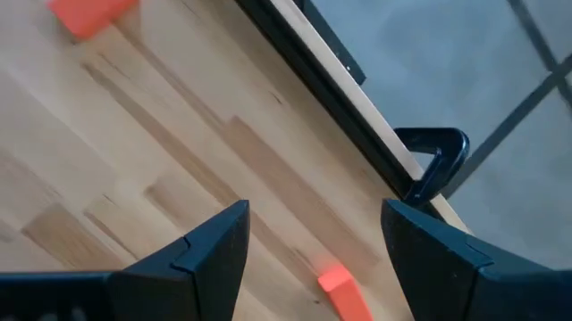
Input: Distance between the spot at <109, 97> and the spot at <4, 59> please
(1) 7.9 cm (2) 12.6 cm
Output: 1
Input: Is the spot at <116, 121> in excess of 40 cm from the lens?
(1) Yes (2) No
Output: 2
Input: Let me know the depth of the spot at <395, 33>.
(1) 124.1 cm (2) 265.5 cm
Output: 1
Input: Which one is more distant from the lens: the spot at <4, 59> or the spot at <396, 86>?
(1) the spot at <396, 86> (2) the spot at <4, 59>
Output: 1
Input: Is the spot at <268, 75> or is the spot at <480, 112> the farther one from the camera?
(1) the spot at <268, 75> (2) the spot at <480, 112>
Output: 2
